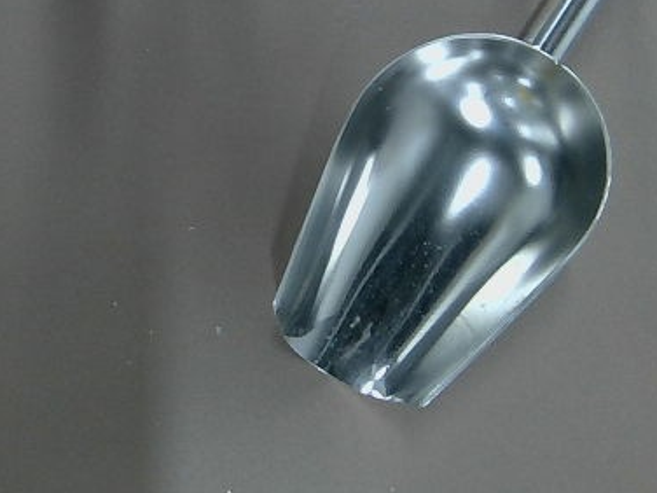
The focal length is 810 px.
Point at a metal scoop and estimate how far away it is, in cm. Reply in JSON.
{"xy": [444, 222], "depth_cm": 30.9}
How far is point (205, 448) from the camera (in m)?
0.324
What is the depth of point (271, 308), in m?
0.330
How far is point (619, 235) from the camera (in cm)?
33.1
